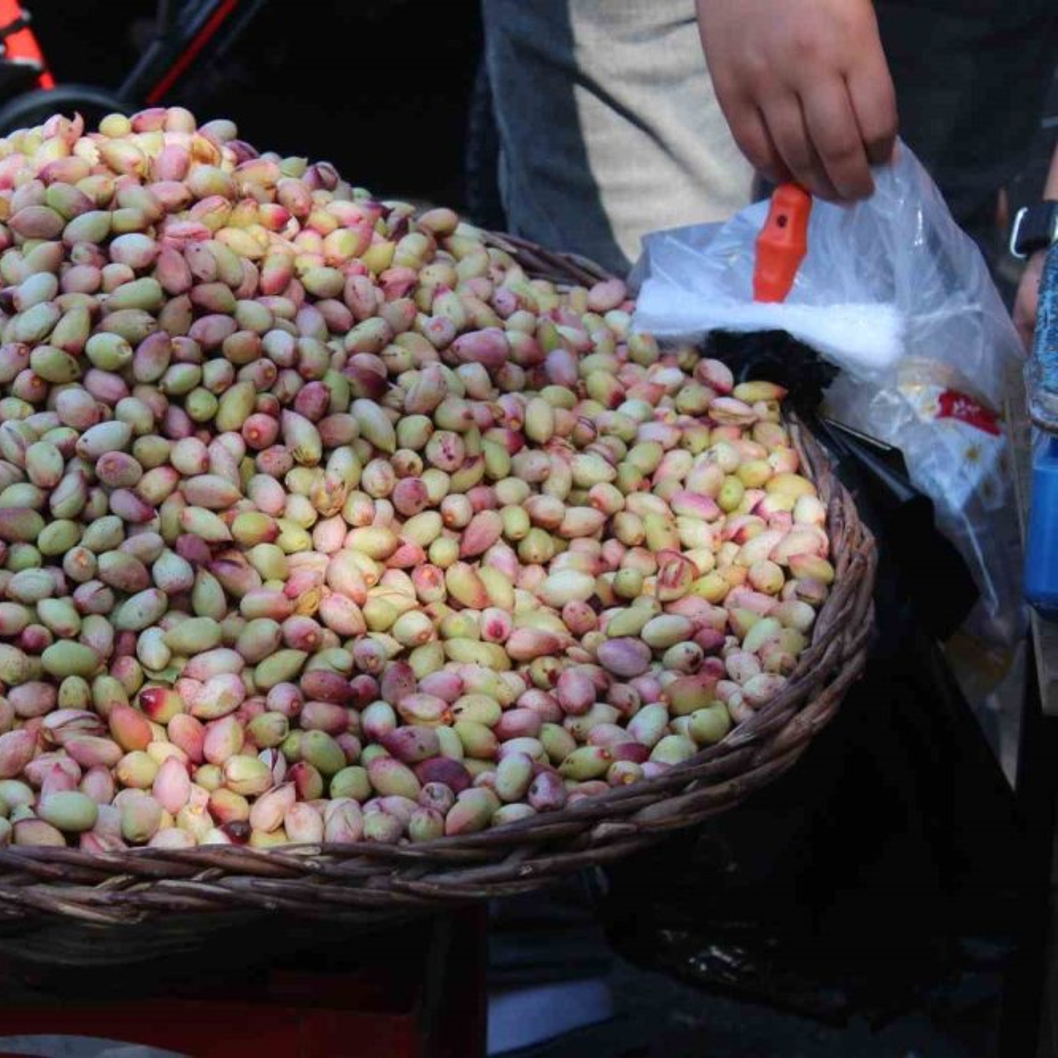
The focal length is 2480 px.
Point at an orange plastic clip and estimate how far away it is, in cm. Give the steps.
Position in the image: (782, 243)
Endpoints: (768, 301), (796, 185)
Size in the image = sqrt((796 - 768)^2 + (301 - 185)^2) = 119 px
True size ≈ 6.0 cm
Depth = focal length * true size / size in the image = 2480 * 6.0 / 119 = 125.0 cm
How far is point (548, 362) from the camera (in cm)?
123.6
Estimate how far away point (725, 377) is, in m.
1.25
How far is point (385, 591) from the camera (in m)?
1.14
